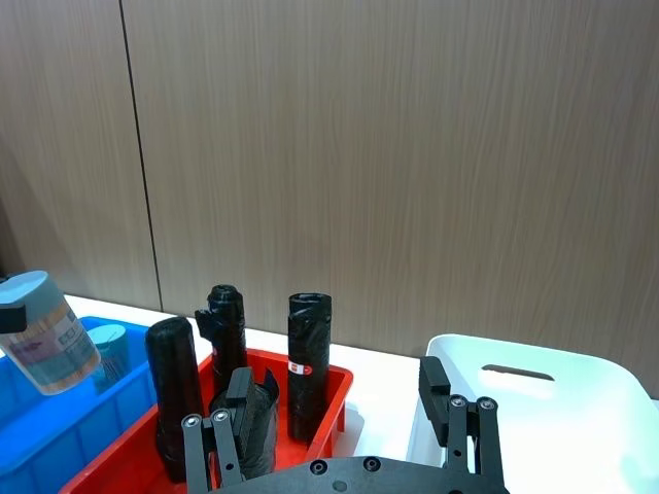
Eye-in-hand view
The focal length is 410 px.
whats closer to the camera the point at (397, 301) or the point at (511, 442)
Going with the point at (511, 442).
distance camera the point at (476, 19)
The point at (476, 19) sits about 46.0cm away.
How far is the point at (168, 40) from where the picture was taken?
58.3cm from the camera.
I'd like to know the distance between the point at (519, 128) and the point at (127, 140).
~58.1cm
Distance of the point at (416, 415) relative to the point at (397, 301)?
It's about 25.8cm.
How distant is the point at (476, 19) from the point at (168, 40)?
Around 42.1cm.
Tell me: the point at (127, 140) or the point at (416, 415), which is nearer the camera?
The point at (416, 415), it seems.
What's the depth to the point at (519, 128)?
47.9cm from the camera.
